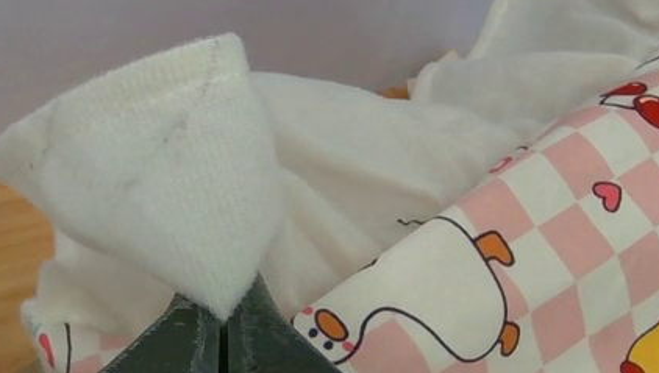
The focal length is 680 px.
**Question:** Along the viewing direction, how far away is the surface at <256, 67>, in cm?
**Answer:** Approximately 59.5 centimeters.

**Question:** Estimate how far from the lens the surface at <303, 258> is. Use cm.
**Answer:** Approximately 17.4 centimeters.

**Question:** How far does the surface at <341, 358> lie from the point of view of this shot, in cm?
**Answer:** Approximately 14.7 centimeters.

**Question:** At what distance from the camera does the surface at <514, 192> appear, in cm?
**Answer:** Approximately 18.1 centimeters.

